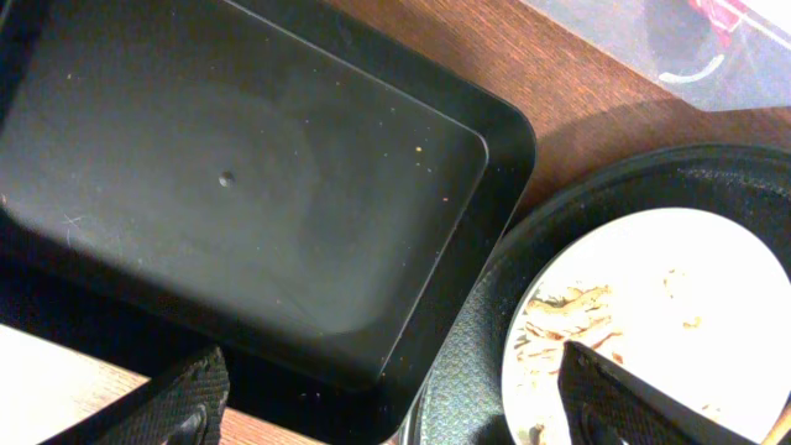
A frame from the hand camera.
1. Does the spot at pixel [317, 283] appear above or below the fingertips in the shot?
above
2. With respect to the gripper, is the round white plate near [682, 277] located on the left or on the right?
right
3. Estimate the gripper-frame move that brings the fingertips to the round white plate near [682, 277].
right: 177 millimeters; down: 65 millimeters; forward: 135 millimeters
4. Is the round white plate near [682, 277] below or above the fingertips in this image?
above
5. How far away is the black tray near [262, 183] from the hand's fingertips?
around 151 millimeters
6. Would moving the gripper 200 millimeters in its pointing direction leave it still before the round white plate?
nope
